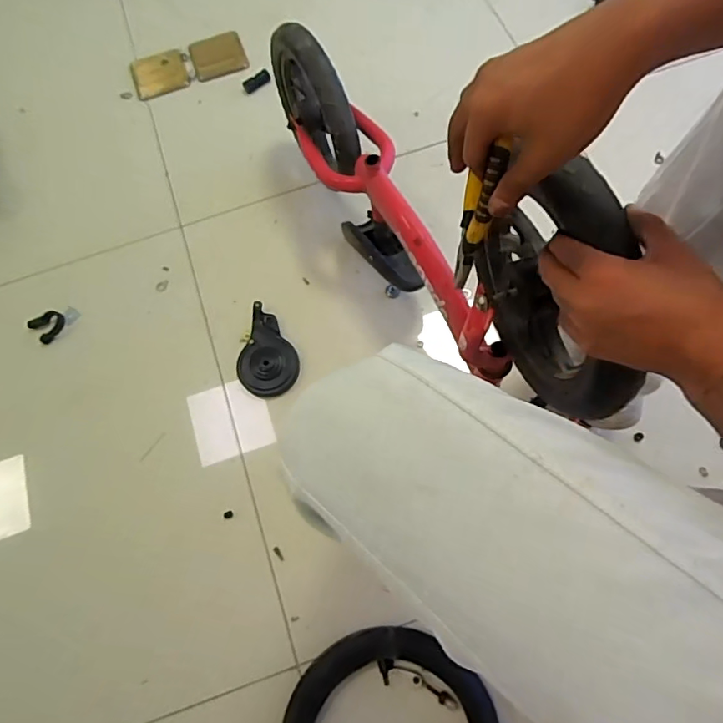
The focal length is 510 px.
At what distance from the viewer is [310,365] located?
894 mm

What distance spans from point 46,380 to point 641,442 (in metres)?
1.006

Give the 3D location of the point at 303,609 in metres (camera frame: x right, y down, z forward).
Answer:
(-0.087, 0.371, 0.755)

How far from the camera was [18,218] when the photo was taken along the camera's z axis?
40.76 inches

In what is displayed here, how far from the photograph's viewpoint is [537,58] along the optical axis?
286mm

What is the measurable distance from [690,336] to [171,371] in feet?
2.630

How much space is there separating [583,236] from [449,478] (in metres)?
0.217

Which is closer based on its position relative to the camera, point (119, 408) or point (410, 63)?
point (119, 408)

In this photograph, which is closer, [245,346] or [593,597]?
[593,597]

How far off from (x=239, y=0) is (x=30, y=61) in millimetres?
486

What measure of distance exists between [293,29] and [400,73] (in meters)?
0.396

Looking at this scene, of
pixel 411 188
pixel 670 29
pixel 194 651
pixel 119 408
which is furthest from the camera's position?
pixel 411 188

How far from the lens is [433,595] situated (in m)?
0.246

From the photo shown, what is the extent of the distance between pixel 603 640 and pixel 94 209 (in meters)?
1.119

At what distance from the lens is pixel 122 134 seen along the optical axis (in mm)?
1072

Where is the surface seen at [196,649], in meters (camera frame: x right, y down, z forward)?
(-0.242, 0.422, 0.743)

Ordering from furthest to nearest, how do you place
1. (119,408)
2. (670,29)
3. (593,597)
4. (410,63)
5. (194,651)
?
(410,63) → (119,408) → (194,651) → (670,29) → (593,597)

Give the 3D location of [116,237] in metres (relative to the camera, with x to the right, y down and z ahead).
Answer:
(-0.483, -0.244, 0.996)

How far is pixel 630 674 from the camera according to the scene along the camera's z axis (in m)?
0.218

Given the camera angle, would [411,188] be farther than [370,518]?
Yes

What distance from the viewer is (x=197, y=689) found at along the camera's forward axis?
0.729m

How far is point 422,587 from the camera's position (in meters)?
0.248

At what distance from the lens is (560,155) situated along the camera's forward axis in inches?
11.98
